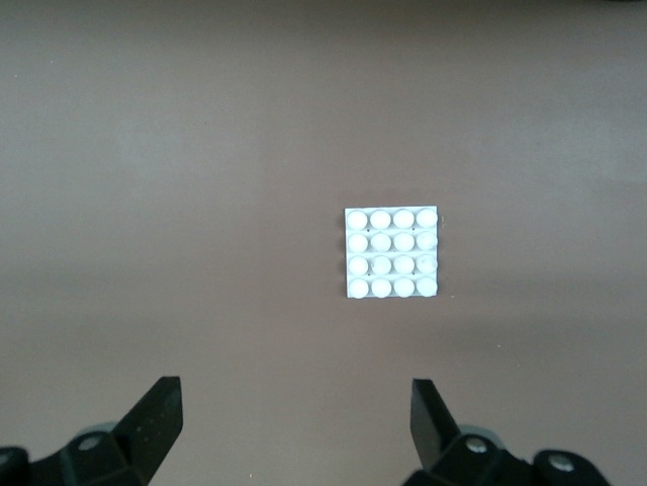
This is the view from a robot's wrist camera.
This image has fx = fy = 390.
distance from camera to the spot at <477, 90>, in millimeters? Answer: around 531 millimeters
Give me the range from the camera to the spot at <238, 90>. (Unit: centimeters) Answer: around 54.2 centimeters
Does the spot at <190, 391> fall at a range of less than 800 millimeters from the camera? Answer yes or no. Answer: yes
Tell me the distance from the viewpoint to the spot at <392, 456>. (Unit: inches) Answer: around 23.4 inches
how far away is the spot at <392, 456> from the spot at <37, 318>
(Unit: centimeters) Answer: around 58.1 centimeters
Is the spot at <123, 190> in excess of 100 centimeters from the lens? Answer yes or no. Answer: no
